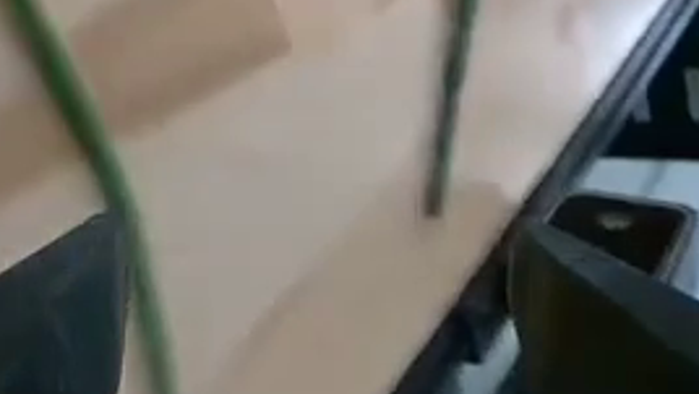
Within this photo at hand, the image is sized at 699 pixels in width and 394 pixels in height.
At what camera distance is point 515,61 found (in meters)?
0.299

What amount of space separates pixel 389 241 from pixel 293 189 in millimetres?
45

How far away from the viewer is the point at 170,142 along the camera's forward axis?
175mm

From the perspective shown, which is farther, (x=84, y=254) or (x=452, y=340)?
(x=452, y=340)

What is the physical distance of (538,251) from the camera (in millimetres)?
106

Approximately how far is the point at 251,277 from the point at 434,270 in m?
0.081

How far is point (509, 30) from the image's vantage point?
0.294 metres

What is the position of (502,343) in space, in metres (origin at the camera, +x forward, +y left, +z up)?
(0.279, -0.047, -0.045)

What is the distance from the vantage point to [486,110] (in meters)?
0.284

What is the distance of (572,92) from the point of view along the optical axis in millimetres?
341

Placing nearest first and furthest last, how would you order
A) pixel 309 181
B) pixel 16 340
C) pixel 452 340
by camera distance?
pixel 16 340, pixel 309 181, pixel 452 340

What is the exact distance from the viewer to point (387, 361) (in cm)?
24.7

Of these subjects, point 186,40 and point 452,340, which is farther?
point 452,340

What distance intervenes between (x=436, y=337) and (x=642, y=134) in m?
0.532

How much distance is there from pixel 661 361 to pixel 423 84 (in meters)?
0.179

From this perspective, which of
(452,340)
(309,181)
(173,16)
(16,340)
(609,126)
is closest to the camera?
(16,340)

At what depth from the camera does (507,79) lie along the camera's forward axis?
0.967 ft

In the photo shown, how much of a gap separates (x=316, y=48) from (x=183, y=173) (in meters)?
0.053

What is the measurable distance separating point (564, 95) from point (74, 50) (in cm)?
22.5

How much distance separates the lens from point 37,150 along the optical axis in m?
0.149

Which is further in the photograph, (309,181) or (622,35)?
(622,35)

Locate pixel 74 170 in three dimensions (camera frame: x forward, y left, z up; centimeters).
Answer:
(15.6, 5.2, 0.5)

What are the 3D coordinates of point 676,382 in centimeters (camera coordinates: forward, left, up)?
(7.9, -2.8, -1.6)
